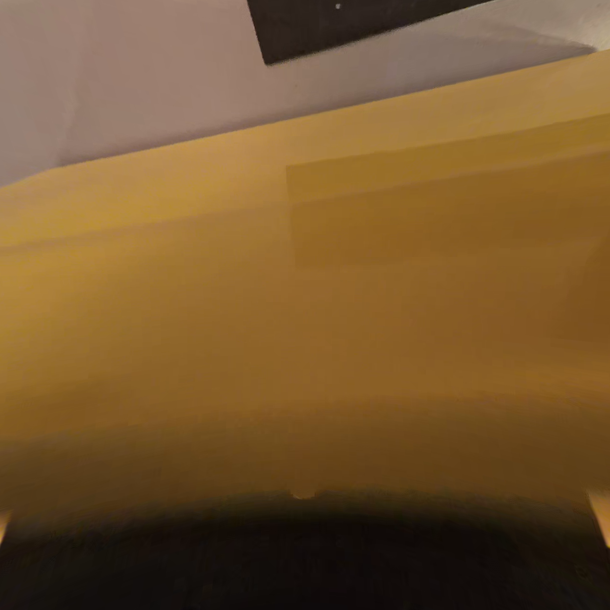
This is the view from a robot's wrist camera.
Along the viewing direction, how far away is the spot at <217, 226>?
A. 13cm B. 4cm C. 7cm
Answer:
C.
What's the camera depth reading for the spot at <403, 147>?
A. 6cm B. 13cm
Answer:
A.
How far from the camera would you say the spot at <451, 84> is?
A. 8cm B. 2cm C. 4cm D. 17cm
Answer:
A.
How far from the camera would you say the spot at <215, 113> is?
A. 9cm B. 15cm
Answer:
A.
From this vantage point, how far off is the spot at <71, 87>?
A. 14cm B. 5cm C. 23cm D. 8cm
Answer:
D.
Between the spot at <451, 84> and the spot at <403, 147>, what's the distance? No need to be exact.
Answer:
4cm.
